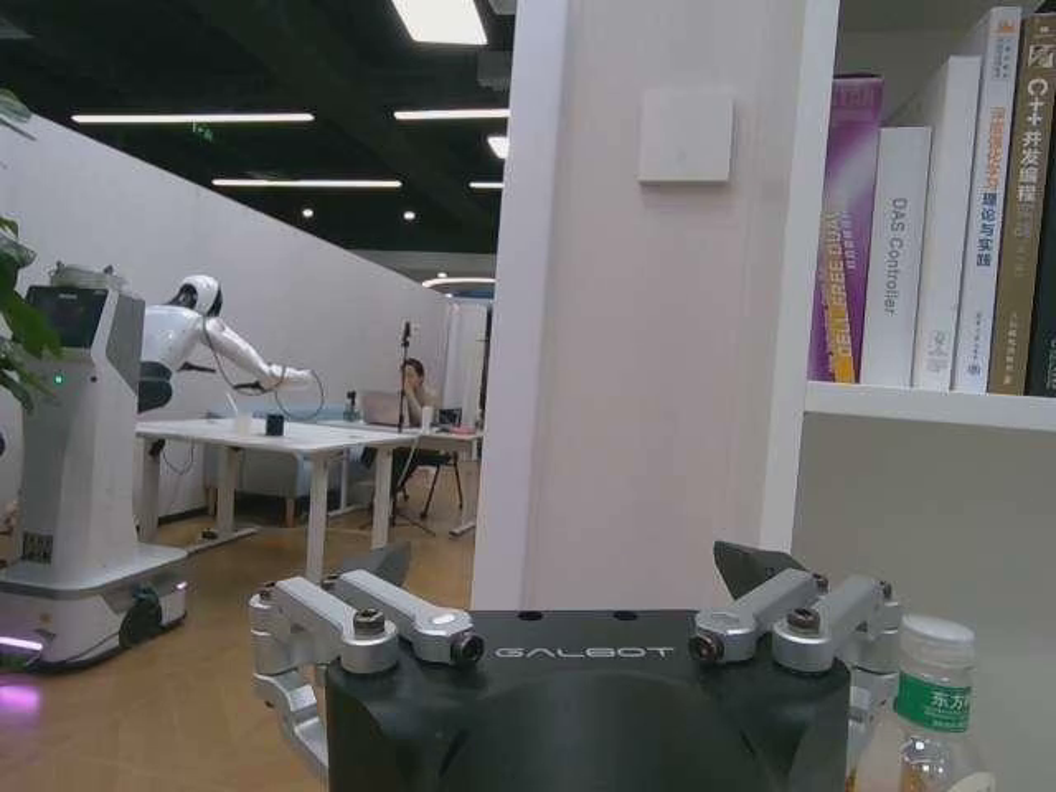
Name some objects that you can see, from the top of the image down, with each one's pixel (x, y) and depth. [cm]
- white book: [995, 38], 38.9 cm
- brown book: [1037, 78], 38.4 cm
- white book: [947, 104], 39.3 cm
- white wall switch: [685, 134], 60.9 cm
- white book: [905, 152], 40.6 cm
- purple book: [850, 170], 41.4 cm
- black book: [1041, 360], 38.5 cm
- laptop: [378, 408], 425.1 cm
- white table: [439, 441], 408.2 cm
- white table: [319, 444], 288.4 cm
- blue sofa: [269, 474], 398.1 cm
- clear plastic bottle: [924, 743], 36.9 cm

